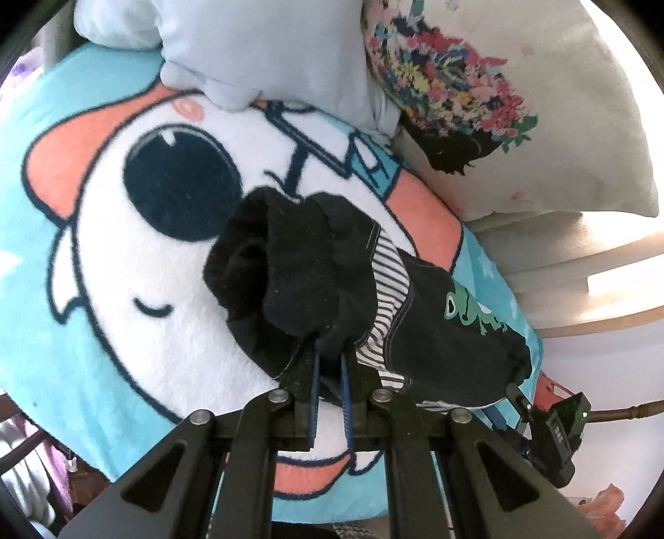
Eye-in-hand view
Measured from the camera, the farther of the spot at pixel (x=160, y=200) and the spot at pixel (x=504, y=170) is the spot at pixel (x=504, y=170).
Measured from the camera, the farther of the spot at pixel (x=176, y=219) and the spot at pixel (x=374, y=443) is the spot at pixel (x=176, y=219).
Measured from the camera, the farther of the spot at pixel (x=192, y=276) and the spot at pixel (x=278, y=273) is the spot at pixel (x=192, y=276).
